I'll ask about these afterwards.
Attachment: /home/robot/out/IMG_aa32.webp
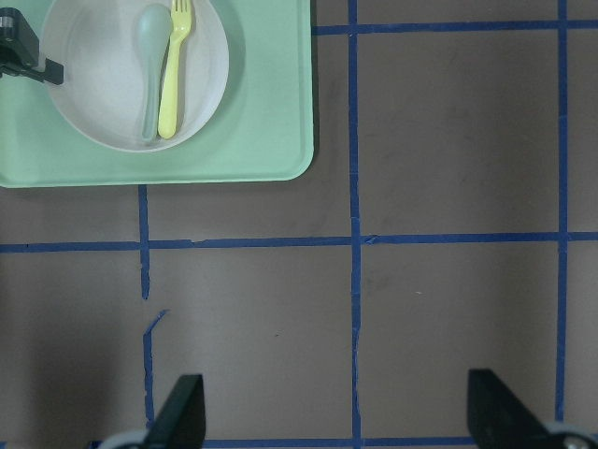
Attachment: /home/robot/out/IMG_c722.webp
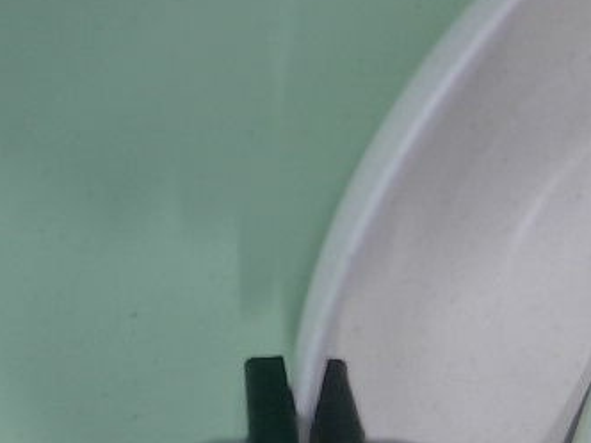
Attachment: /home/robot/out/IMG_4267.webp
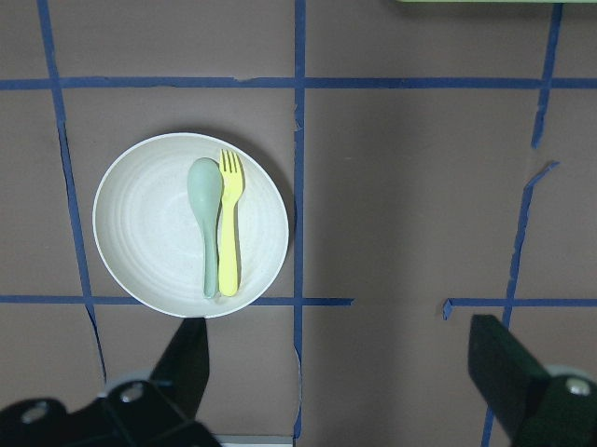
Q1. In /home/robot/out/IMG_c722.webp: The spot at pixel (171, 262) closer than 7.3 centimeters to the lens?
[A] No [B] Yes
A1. [A]

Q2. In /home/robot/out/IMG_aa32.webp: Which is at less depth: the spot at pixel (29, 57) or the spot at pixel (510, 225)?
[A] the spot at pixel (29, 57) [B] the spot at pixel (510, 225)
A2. [A]

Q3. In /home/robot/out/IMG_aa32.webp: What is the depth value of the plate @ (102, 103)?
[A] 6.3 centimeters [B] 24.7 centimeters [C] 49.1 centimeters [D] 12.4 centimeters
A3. [C]

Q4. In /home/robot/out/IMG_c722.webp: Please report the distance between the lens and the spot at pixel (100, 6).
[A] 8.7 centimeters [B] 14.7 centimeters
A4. [B]

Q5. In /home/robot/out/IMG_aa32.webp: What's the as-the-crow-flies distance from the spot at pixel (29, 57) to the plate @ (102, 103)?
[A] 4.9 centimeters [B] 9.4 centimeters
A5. [B]

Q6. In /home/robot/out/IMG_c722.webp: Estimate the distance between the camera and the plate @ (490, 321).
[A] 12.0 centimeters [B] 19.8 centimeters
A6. [B]

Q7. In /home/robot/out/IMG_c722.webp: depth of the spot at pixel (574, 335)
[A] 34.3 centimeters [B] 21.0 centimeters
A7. [B]

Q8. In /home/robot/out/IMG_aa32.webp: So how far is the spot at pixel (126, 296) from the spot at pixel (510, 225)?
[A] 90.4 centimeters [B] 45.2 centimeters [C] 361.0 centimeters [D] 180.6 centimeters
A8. [B]

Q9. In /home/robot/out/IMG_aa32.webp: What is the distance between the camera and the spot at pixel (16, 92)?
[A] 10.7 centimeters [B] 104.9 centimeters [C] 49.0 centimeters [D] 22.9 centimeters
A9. [C]

